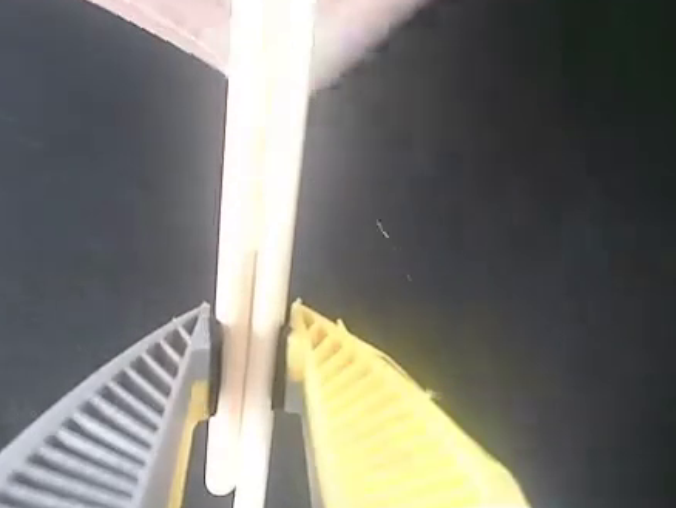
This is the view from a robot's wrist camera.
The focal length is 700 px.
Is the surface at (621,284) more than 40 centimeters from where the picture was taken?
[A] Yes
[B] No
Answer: B
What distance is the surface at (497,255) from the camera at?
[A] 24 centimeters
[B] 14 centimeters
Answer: A
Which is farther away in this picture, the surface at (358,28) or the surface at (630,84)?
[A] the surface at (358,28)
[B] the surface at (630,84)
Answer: A
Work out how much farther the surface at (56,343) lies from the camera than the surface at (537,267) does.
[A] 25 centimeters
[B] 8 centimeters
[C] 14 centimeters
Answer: B
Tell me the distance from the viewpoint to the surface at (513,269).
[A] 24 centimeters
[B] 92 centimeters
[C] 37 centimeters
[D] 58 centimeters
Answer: A
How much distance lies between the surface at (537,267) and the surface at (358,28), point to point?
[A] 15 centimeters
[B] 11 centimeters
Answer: B
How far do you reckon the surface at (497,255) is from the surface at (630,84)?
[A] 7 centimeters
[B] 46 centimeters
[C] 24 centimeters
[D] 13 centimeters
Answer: A
